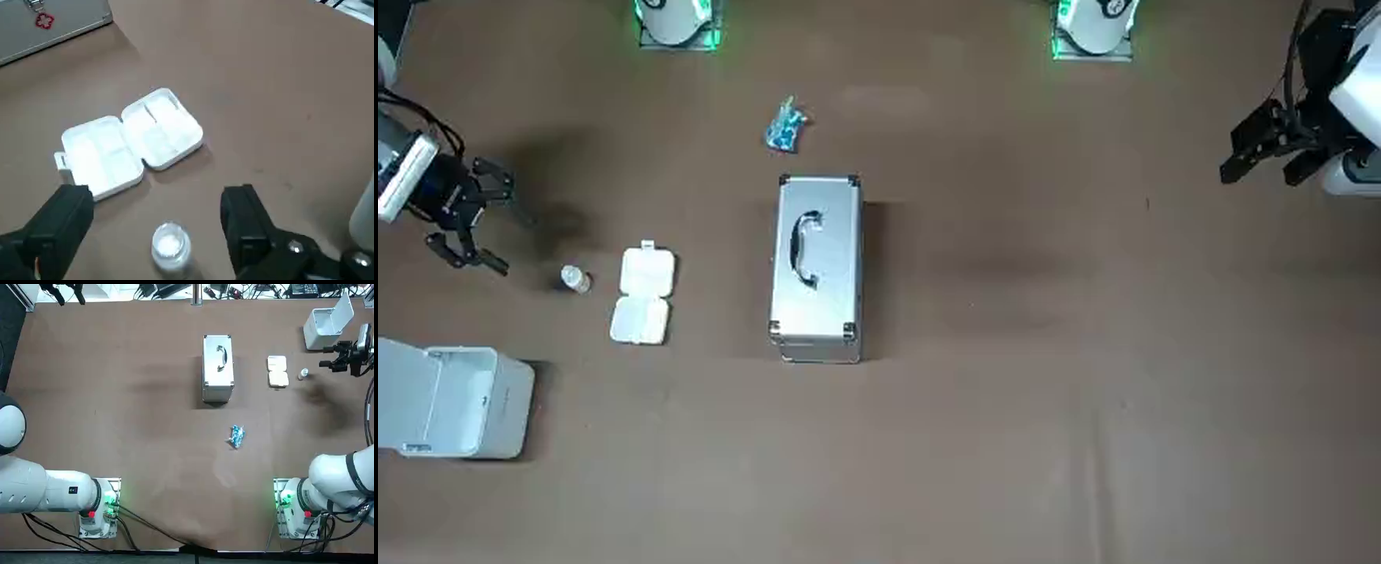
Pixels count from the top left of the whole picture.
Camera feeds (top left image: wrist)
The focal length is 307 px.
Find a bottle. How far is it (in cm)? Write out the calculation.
Location: (171, 247)
Edges: (151, 248), (191, 248)
Apparent size = 191 - 151 = 40 px
True size: about 3.4 cm
Depth = focal length * true size / apparent size = 307 * 3.4 / 40 = 26.1 cm
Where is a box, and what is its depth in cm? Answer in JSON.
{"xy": [131, 152], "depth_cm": 36.2}
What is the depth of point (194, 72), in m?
0.475
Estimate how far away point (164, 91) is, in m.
0.419
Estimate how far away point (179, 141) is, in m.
0.356
